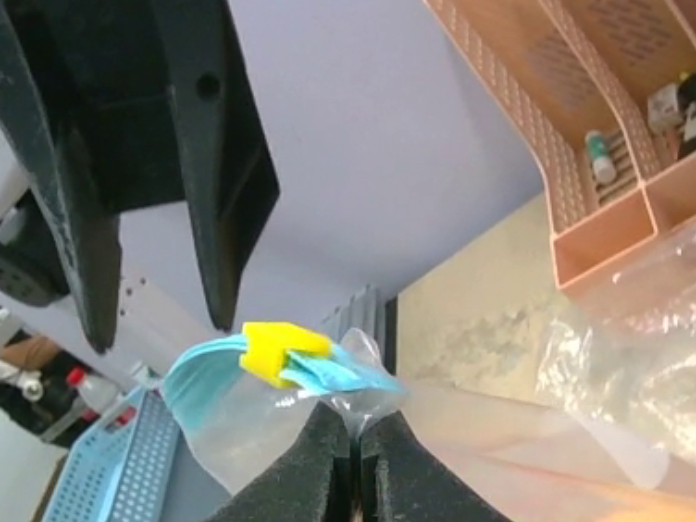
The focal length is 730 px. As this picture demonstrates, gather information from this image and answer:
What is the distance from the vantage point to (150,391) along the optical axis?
1.14 m

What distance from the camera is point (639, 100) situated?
0.78m

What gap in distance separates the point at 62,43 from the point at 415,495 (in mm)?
227

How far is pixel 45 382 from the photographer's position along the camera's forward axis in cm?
189.1

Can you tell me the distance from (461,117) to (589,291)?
1.198ft

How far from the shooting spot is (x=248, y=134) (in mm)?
282

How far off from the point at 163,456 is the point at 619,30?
2.737 feet

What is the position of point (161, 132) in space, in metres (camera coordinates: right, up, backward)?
(-0.071, 0.049, -0.285)

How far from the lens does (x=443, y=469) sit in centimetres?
9.5

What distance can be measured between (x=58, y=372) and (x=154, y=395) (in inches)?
34.40

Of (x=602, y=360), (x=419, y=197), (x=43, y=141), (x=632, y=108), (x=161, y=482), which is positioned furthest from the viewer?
(x=161, y=482)

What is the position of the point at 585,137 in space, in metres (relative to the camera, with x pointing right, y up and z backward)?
(0.262, 0.135, -0.807)

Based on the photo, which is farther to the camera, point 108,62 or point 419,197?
point 419,197

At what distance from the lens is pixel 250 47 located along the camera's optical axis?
0.81m

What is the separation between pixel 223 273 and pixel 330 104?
616 millimetres

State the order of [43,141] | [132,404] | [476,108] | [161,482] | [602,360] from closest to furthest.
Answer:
[43,141]
[602,360]
[476,108]
[161,482]
[132,404]

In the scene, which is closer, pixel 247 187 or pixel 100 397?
pixel 247 187

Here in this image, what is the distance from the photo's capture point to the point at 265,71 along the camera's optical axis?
821 millimetres

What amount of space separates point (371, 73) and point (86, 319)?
24.31 inches

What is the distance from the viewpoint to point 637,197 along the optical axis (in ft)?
1.82

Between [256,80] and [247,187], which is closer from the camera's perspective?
[247,187]

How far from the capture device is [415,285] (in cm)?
92.6

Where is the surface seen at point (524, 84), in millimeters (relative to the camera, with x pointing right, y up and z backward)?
(188, 186, -783)
